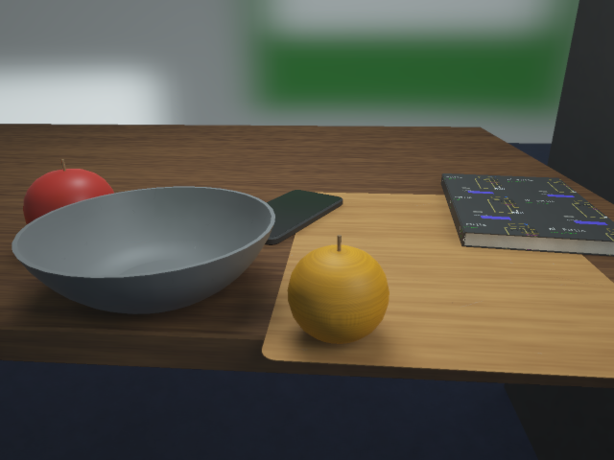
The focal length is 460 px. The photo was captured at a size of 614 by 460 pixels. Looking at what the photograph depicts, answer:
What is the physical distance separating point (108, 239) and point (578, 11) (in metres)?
1.05

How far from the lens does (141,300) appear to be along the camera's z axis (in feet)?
0.91

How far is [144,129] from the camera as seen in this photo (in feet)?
3.44

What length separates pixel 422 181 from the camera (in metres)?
0.64

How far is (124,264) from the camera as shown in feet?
1.26

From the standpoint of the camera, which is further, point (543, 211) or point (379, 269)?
point (543, 211)

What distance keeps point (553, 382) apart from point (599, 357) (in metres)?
0.03

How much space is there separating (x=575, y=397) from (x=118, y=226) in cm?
97.0

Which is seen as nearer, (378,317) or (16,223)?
(378,317)

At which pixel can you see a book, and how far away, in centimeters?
(526,215), 46.2 centimeters

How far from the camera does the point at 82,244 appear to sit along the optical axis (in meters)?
0.37

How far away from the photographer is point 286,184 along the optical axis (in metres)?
0.62

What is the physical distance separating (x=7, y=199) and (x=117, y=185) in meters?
0.13

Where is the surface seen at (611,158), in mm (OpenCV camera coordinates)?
(560, -131, 838)

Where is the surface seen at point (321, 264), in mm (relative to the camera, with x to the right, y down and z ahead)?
(9, 20, 268)

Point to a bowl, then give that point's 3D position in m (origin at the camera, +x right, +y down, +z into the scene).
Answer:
[146, 246], at (-0.142, 0.015, 0.403)

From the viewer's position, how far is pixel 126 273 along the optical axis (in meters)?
0.37

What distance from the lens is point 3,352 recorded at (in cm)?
31.5

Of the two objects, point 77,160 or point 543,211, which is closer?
point 543,211
